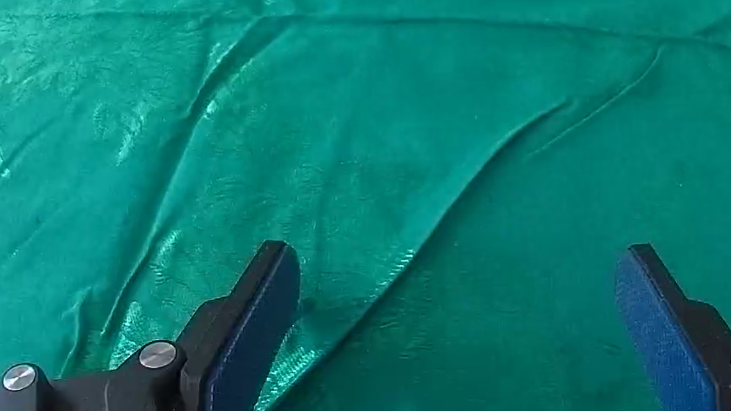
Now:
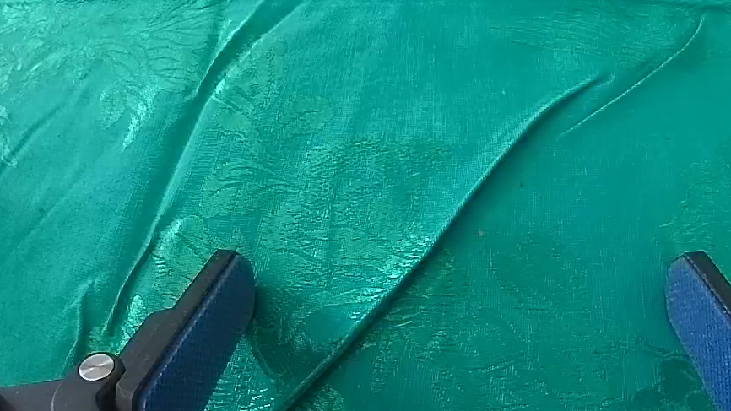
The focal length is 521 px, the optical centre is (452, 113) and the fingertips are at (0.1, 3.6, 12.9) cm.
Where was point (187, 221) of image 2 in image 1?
[182, 231]
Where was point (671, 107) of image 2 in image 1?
[628, 134]
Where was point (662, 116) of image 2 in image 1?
[619, 142]
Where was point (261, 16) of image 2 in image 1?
[248, 41]
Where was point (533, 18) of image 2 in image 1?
[504, 48]
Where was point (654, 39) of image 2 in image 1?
[615, 69]
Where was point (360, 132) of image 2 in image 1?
[344, 151]
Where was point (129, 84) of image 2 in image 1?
[122, 102]
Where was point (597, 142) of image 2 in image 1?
[561, 163]
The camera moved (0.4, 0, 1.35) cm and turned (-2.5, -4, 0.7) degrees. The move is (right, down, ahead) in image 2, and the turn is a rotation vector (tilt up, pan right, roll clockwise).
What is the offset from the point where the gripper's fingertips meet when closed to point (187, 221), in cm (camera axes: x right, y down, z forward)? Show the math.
Same point in image 1: (182, 231)
Lens distortion: large, but it mostly cancels out here
With the camera's turn undone = (182, 231) rotated by (2.5, 4, -0.7) degrees = (230, 207)
Parallax in x = 230 - 187 = 43 px
Pixels from centre = 230 - 452 = -222 px
Depth = (focal length * move right - pixels from centre * move ahead) / parallax = (521 * 0.4 - (-222) * 1.35) / 43 = (208.4 - (-299.7)) / 43 = 508.1 / 43 = 11.8 cm
Right of the camera ~ -6.7 cm
Down from the camera ~ 2.7 cm
Offset = (right, down, depth) - fingertips = (-6.7, 2.7, 11.8) - (0.1, 3.6, 12.9) = (-6.8, -0.9, -1.1) cm
Would the fingertips close on that exact spot? no
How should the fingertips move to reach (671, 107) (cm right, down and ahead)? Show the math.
Same point in image 1: (628, 134)
Lens distortion: small
With the camera's turn undone = (628, 134) rotated by (2.5, 4, -0.7) degrees = (670, 109)
Parallax in y = 109 - 107 = 2 px, too small to triangulate
Estimated depth ~ 14.1 cm
Right of the camera ~ 6.3 cm
Down from the camera ~ -0.2 cm
Offset = (right, down, depth) - fingertips = (6.3, -0.2, 14.1) - (0.1, 3.6, 12.9) = (6.2, -3.8, 1.2) cm
Would the fingertips close on that exact spot? no
